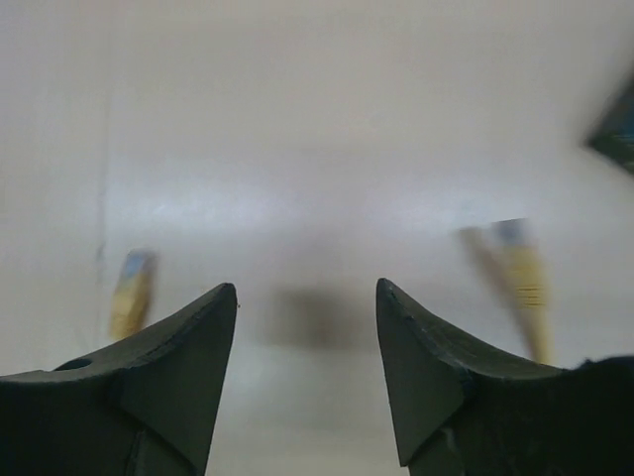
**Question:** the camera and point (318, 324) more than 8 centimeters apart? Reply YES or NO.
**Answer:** YES

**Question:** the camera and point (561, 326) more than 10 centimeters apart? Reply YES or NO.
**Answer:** YES

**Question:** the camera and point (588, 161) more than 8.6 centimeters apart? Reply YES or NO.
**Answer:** YES

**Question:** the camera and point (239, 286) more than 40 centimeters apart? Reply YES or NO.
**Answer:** NO

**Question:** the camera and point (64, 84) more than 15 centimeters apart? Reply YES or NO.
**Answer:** YES

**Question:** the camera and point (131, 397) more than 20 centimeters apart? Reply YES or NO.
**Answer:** NO

